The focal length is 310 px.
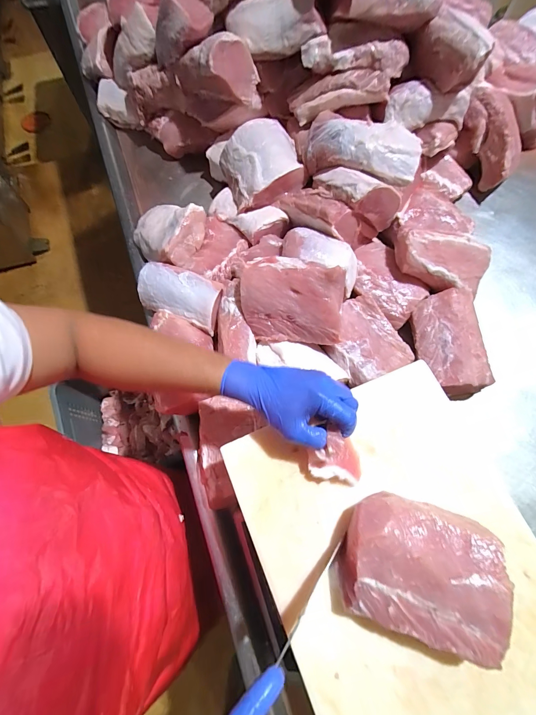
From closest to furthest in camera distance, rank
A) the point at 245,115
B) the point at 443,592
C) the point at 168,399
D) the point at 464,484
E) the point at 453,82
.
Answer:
the point at 443,592 → the point at 464,484 → the point at 168,399 → the point at 453,82 → the point at 245,115

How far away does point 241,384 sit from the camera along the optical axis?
1.176 ft

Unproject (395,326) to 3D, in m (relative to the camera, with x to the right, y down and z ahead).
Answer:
(0.223, -0.054, 0.543)

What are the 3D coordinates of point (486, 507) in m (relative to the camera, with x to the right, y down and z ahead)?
(0.268, 0.184, 0.378)

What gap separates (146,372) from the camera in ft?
1.158

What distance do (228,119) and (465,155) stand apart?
0.514 m

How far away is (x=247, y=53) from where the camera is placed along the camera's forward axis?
0.568 meters

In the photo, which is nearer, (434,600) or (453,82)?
(434,600)

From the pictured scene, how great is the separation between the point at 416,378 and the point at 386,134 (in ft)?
1.425

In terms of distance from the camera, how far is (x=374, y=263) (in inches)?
22.28

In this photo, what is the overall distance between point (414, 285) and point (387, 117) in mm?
321

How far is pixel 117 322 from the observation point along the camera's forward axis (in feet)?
1.176

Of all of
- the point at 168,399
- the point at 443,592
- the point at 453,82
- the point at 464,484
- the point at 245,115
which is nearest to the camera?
the point at 443,592

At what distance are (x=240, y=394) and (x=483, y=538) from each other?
0.292 meters

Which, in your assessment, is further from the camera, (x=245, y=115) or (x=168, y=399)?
(x=245, y=115)

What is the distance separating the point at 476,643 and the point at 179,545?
379 mm

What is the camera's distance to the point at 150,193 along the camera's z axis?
0.739 meters

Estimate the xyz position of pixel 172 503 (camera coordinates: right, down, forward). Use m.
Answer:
(-0.161, 0.244, 0.518)

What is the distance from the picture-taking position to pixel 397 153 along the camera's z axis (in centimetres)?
52.9

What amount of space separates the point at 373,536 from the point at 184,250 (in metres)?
0.512

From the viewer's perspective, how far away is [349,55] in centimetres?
54.7

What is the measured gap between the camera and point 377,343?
1.704 feet
